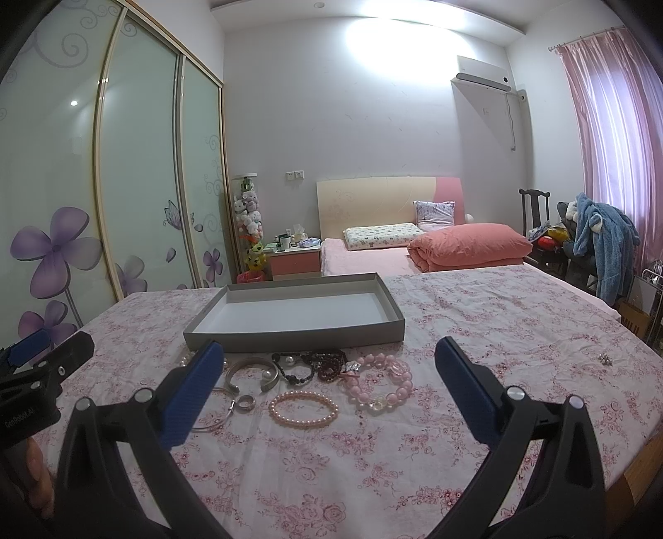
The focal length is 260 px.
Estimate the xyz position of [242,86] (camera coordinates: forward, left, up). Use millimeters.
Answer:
(1993, 903, 1891)

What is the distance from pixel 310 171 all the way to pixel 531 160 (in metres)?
2.679

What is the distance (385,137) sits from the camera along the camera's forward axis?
2205 millimetres

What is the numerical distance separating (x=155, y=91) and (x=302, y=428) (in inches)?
73.07

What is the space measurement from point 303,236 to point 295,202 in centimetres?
36.5

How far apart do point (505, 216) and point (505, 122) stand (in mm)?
1169

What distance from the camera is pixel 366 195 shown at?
230.5cm

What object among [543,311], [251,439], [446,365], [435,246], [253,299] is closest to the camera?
[446,365]

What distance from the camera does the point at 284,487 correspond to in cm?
14.6

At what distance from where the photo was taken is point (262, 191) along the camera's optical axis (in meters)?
2.338

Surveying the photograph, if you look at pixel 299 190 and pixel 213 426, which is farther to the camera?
pixel 299 190

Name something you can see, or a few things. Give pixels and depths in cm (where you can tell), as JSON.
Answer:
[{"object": "floral tablecloth", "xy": [497, 324], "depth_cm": 33.6}, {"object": "pink bead bracelet", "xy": [383, 388]}, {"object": "silver cuff", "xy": [253, 373], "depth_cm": 29.5}, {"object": "grey tray", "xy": [290, 332], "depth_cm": 32.5}, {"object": "cloth", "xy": [477, 315], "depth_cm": 37.2}, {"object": "small pearl bracelet", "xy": [303, 409]}]

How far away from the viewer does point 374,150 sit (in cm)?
224.4

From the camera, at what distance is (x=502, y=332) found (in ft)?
1.024

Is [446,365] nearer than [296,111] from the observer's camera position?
Yes

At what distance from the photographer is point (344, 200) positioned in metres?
2.316

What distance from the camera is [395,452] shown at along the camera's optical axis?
0.174 m

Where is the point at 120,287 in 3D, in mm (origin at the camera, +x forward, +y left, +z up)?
(846, 933, -74)
